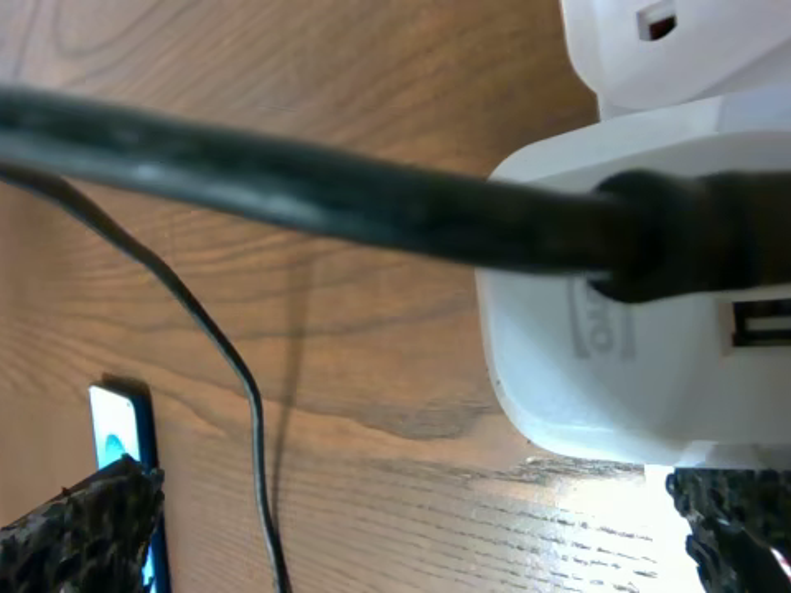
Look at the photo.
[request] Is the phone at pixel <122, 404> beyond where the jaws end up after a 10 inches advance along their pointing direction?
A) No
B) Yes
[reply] A
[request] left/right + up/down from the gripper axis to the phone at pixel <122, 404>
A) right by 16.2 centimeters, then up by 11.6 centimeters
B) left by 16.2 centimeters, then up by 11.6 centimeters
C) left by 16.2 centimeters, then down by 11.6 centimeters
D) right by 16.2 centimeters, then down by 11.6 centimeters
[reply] C
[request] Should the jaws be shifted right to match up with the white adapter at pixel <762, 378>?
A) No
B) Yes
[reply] B
